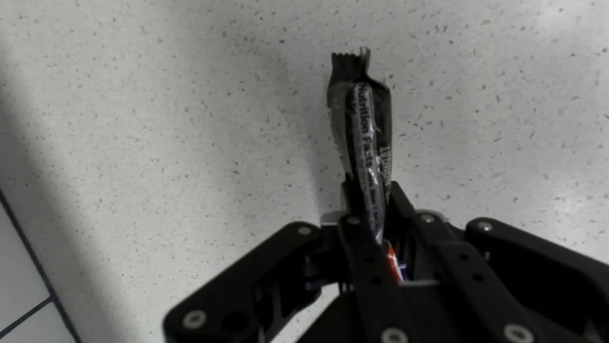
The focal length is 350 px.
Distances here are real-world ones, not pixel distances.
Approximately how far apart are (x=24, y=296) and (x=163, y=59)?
260mm

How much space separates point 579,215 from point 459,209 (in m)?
0.060

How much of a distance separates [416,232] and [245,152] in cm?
14.0

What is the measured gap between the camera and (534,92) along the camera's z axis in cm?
17.6

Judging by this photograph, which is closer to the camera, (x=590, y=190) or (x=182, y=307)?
(x=182, y=307)

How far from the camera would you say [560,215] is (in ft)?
0.627

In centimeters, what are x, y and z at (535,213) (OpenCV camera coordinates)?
(12.8, 2.6, 19.4)

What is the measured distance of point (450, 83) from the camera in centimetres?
18.5

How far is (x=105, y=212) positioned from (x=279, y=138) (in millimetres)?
167

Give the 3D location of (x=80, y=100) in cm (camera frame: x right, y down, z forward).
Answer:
(-16.6, -4.9, 25.3)

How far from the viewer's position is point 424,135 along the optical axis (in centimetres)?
19.7

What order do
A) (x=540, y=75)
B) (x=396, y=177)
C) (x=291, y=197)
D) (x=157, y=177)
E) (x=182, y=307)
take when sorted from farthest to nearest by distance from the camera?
(x=157, y=177) > (x=291, y=197) > (x=396, y=177) > (x=540, y=75) > (x=182, y=307)

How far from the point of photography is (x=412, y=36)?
0.182 meters

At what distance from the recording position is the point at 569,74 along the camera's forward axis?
16.9 cm

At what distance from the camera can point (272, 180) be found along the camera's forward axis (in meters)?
0.232

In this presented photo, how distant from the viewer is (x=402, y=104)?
0.195m

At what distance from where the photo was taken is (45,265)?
32.4 cm

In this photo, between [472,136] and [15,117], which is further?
[15,117]

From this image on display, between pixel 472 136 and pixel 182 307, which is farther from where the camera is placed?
pixel 472 136

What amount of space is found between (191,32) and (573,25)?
204mm

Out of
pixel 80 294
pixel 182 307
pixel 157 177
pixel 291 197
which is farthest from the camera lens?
pixel 80 294

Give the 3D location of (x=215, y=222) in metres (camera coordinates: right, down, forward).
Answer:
(-0.068, 0.041, 0.257)

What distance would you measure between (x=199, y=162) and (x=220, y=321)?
17.6cm
